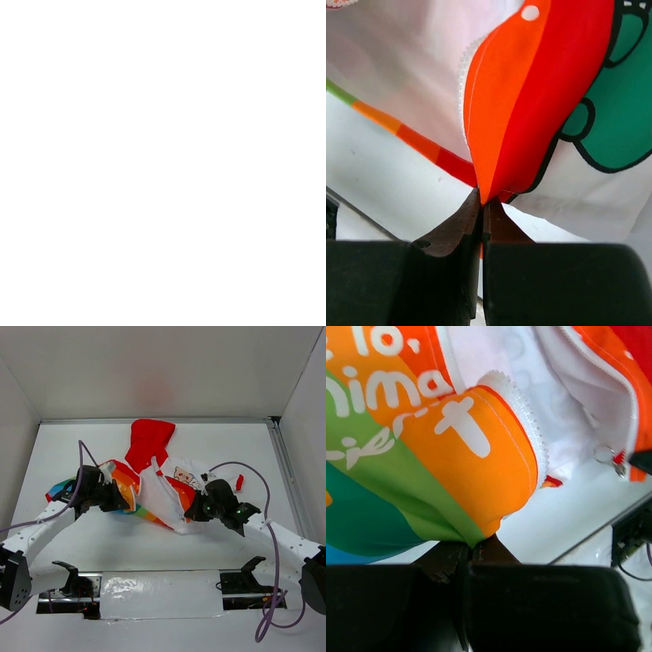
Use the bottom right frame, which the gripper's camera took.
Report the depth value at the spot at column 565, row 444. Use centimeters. About 33.6 centimeters.
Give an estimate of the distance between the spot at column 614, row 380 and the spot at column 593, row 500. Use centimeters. I'd say 21.6 centimeters.
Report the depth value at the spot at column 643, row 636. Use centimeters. 2.9 centimeters, roughly.
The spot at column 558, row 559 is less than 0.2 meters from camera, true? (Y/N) N
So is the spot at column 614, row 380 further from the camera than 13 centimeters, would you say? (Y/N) Y
